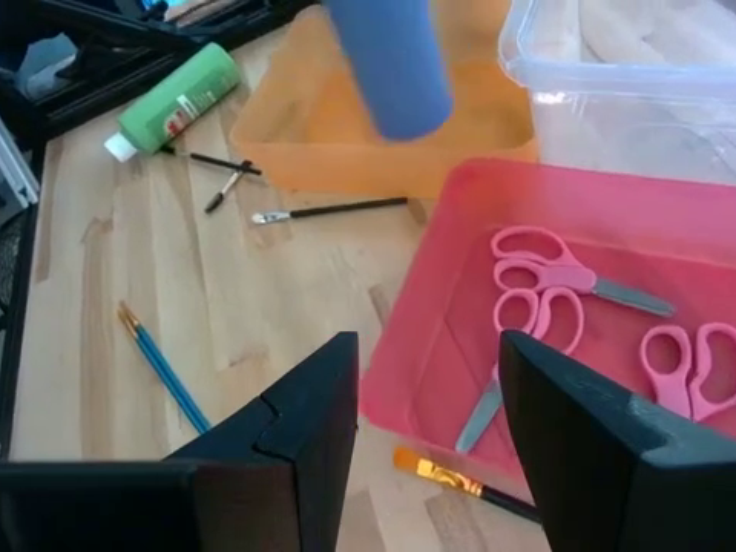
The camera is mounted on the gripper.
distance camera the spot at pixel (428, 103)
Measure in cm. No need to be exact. 26cm.
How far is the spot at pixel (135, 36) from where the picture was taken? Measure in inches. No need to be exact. 24in.
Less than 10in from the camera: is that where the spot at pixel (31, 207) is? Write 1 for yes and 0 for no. 0
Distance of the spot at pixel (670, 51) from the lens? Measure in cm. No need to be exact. 41cm.
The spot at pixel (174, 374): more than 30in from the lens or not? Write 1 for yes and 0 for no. 0
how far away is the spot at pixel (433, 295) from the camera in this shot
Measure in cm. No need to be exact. 34cm.
